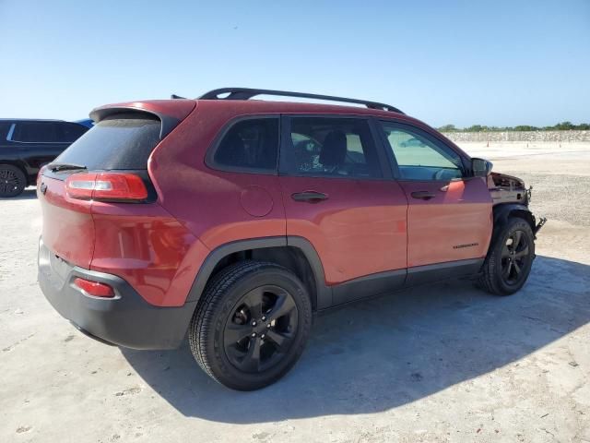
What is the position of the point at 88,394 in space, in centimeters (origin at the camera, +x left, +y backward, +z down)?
(124, -270, 104)

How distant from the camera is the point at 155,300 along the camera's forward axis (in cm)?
234

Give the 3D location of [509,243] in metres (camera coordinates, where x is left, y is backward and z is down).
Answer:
(-2.07, -4.34, 0.21)

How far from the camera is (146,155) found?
2393mm

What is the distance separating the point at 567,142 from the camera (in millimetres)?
45375

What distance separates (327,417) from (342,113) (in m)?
2.02

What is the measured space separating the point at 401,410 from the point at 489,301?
2.05m

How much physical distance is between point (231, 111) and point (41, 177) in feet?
4.57

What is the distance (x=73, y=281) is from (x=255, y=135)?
133 cm

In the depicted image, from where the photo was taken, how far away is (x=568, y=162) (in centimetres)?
1933

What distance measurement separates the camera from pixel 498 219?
4.09 m

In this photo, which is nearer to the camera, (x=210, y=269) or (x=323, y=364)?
(x=210, y=269)

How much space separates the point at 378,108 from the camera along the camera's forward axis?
3.68 meters

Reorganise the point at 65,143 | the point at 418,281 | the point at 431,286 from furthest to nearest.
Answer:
the point at 65,143
the point at 431,286
the point at 418,281

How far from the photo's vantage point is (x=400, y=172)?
3.47 m

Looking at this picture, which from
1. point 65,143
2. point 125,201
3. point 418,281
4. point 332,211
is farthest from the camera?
point 65,143

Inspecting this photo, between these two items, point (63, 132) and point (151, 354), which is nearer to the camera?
point (151, 354)

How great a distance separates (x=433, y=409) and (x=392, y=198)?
1412 millimetres

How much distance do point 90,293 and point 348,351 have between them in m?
1.78

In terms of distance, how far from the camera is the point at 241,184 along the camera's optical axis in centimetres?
257

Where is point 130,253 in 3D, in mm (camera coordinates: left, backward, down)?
(832, -2273, 161)

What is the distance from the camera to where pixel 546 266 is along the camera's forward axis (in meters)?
5.13

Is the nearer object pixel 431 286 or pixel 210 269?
pixel 210 269
